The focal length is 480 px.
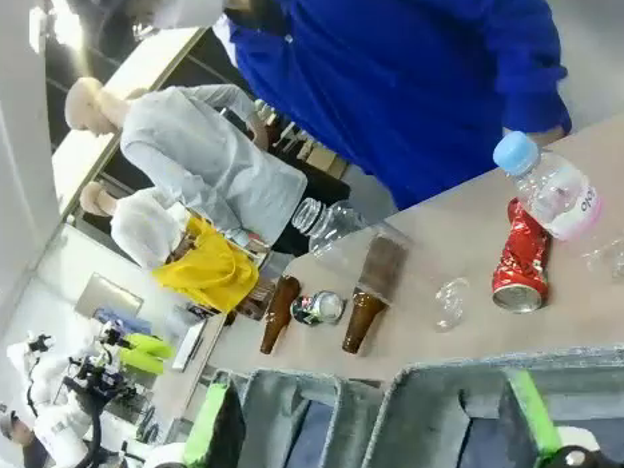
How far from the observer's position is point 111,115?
1.430 metres

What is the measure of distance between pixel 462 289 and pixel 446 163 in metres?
0.248

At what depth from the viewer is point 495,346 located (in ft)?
1.576

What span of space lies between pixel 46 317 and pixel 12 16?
13.114 ft

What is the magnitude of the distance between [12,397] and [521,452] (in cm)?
616.1

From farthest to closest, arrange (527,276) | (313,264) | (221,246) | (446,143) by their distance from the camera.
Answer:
(221,246)
(313,264)
(446,143)
(527,276)

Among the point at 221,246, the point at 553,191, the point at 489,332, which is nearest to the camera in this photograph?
the point at 553,191

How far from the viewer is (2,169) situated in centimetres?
359.1

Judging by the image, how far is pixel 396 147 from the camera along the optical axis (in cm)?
75.9

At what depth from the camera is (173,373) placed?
2.815m

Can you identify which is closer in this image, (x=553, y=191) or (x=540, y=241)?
(x=553, y=191)

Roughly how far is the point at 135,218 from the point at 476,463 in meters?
2.555

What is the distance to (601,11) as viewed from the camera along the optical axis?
2099 millimetres

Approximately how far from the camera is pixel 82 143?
5.447 m

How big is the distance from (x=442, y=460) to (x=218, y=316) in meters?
2.320

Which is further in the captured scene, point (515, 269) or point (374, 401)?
point (374, 401)

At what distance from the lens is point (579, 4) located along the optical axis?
2.351m

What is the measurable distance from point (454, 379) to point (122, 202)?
2553 millimetres

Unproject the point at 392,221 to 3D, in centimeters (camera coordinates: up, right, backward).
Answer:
(2.4, 14.7, -88.6)

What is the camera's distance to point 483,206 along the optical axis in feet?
2.115

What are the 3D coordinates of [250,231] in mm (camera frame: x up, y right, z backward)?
(7, -196, -1533)

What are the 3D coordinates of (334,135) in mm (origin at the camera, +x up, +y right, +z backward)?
(161, 36, -782)

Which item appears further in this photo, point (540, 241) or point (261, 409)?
point (261, 409)
